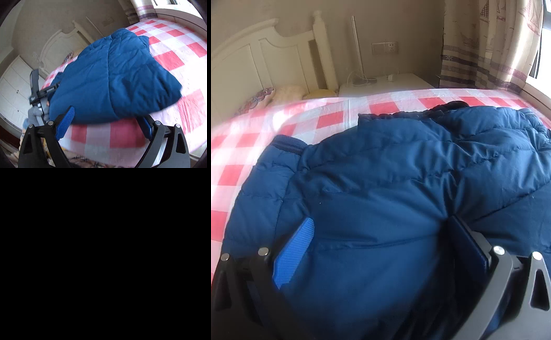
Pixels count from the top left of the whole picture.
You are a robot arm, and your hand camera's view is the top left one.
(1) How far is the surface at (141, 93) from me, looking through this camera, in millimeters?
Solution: 86 millimeters
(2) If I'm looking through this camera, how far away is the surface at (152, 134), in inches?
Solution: 2.2 inches
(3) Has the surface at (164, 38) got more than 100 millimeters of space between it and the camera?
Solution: yes
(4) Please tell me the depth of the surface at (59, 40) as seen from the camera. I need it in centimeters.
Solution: 106.9 centimeters
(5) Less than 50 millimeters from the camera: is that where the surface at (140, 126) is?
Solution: no
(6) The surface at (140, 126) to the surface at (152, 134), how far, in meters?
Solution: 0.027 meters
